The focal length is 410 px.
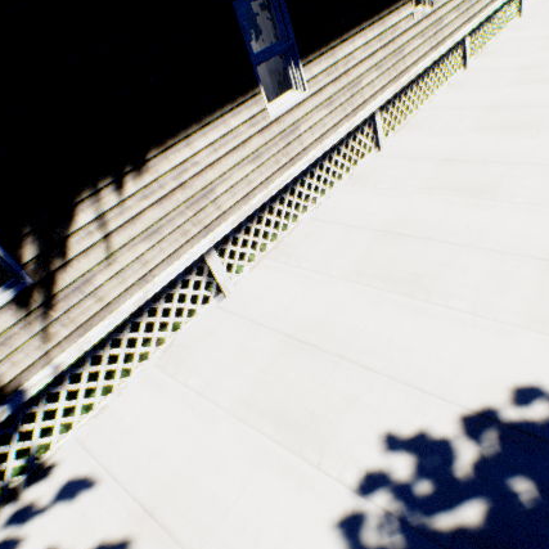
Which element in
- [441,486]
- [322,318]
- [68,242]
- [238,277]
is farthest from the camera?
[238,277]

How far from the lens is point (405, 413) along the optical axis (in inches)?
163

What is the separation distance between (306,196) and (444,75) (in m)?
6.73

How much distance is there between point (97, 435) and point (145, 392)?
2.38ft

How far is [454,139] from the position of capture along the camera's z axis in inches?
331

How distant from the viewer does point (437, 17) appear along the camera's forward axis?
9555 mm

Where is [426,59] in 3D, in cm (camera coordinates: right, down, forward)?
(364, -511, 956)

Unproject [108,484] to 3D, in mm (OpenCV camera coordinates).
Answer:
(-1813, 2326, 4734)

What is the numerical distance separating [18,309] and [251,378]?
2.63 metres

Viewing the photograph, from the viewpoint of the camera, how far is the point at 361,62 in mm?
7842

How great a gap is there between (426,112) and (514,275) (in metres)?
6.35

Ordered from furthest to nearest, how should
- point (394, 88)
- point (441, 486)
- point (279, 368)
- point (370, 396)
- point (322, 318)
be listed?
point (394, 88) > point (322, 318) > point (279, 368) > point (370, 396) > point (441, 486)

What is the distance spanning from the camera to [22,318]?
4637 mm

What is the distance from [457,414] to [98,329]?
4173 millimetres

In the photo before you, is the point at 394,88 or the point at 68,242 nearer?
the point at 68,242

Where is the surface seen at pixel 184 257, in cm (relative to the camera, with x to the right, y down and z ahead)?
(-122, -23, 585)

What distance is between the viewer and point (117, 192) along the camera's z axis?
16.6 ft

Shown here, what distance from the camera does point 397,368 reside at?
4594mm

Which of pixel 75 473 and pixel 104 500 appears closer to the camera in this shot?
pixel 104 500

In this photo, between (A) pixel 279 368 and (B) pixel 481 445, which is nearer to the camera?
(B) pixel 481 445

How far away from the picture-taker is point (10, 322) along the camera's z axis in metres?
4.57

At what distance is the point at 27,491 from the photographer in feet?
16.5

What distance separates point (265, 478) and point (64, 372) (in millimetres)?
2760
